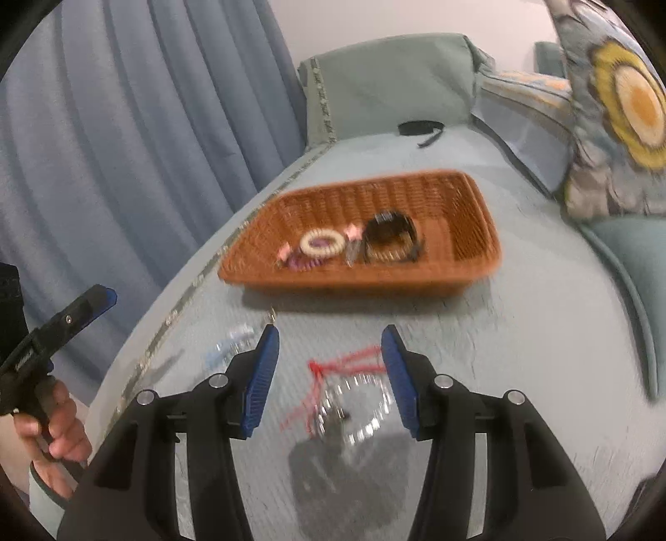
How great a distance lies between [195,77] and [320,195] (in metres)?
0.63

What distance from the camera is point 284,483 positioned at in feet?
0.46

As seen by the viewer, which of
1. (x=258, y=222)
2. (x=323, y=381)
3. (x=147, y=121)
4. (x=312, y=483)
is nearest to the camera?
(x=312, y=483)

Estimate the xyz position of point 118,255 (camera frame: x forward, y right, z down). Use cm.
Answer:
(41.7, -46.3, -3.4)

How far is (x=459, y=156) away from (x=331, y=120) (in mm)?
687

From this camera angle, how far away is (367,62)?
81.1 cm

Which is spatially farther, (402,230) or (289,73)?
(289,73)

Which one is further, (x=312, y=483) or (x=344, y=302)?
(x=344, y=302)

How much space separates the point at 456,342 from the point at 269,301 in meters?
0.21

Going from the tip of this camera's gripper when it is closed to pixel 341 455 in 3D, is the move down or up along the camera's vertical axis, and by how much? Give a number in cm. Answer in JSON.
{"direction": "down", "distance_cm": 9.7}

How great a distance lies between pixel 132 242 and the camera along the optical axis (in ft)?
1.49

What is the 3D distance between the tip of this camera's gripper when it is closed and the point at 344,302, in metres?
0.14

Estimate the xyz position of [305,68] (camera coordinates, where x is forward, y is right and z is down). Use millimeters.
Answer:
(911, -119, -935)

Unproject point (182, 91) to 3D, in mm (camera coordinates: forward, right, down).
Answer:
(529, -445, -536)

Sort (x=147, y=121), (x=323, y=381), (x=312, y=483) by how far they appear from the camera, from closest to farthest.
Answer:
(x=312, y=483), (x=323, y=381), (x=147, y=121)

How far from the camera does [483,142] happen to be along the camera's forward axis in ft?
1.97

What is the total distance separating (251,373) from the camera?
3.18 inches

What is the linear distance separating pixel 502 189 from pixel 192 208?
0.75 meters

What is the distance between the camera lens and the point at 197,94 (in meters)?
0.56

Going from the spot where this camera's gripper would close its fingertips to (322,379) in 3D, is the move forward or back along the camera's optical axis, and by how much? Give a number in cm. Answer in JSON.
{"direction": "forward", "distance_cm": 7.5}

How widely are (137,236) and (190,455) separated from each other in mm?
608

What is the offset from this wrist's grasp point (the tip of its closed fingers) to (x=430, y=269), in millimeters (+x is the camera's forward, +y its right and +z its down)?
(52, 73, -38)

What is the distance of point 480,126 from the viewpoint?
716 millimetres

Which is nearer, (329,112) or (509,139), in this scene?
(509,139)

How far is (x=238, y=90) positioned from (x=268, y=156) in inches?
11.03

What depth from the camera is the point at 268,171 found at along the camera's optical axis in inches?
34.37

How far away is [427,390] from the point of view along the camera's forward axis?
7.2cm
